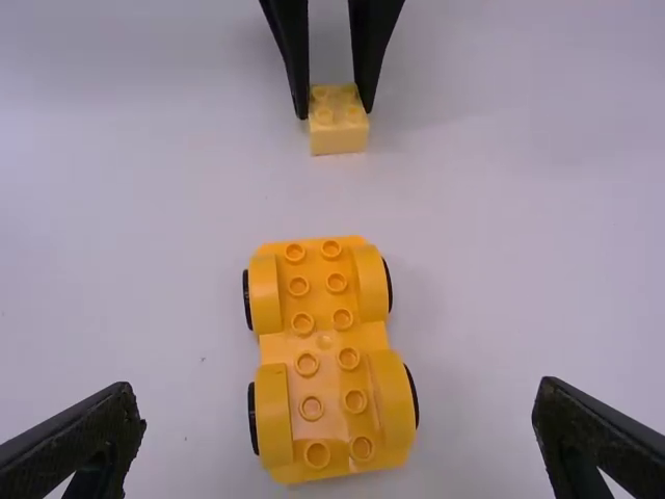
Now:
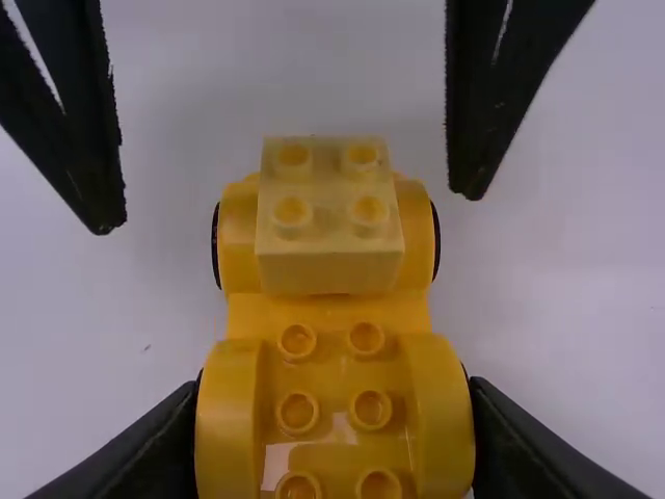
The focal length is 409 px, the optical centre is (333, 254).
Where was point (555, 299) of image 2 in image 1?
[475, 321]
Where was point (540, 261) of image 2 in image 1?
[468, 293]
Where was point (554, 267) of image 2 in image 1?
[477, 297]
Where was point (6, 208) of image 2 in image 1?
[87, 261]
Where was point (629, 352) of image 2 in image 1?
[520, 356]
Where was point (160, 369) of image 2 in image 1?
[214, 376]
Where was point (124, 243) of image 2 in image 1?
[177, 287]
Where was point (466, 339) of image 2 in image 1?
[415, 350]
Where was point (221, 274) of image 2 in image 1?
[253, 320]
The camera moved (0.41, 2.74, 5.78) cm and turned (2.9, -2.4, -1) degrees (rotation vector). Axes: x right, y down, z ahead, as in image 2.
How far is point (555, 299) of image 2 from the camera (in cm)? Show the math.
Same point in image 1: (475, 321)
Lens distortion: small
Corrected for the turn = (475, 321) rotated by (-2.9, 2.4, 1) degrees = (495, 346)
Disparity in x = 495 - 555 = -60 px
Pixels from centre = 495 - 333 = 162 px
Depth = (focal length * move right - pixels from centre * move ahead) / disparity = (409 * 0.41 - 162 * 5.78) / (-60) = (167.69 - 936.36) / (-60) = -768.67 / (-60) = 12.8 cm
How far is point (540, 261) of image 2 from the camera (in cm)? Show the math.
Same point in image 1: (468, 293)
Lens distortion: small
Corrected for the turn = (468, 293) rotated by (-2.9, 2.4, 1) degrees = (487, 317)
Disparity in y = 317 - 261 = 56 px
Pixels from centre = 317 - 254 = 63 px
Depth = (focal length * move down - pixels from centre * move ahead) / disparity = (409 * 2.74 - 63 * 5.78) / 56 = (1120.66 - 364.14) / 56 = 756.52 / 56 = 13.5 cm
